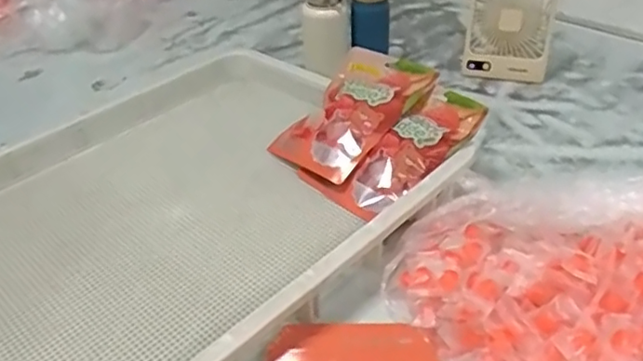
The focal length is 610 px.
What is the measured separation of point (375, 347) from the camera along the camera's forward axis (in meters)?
0.58

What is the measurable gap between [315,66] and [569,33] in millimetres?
490

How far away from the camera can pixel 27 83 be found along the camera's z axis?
3.709ft

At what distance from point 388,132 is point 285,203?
0.16 m

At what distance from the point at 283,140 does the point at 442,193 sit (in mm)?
246

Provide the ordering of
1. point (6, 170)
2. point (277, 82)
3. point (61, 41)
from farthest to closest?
point (61, 41) > point (277, 82) > point (6, 170)

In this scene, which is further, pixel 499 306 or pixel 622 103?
pixel 622 103

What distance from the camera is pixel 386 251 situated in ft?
2.25

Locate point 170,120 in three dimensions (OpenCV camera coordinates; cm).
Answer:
(-25.0, -10.0, 100.1)

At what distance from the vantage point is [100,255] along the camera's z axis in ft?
2.19

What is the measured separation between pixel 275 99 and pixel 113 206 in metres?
0.46

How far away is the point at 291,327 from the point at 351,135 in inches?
10.97

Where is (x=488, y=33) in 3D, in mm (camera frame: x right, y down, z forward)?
(284, -252, 1039)

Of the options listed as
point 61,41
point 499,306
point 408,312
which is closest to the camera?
point 499,306

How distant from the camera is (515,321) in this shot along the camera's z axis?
1.856 ft

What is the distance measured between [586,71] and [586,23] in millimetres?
227

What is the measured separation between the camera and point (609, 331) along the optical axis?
0.54 m

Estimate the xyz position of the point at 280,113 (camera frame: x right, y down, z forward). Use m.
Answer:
(-0.077, -0.125, 1.140)

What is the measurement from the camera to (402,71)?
2.772 feet

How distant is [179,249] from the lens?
721 millimetres

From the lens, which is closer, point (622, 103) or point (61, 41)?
point (622, 103)

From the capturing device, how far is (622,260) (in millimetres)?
581
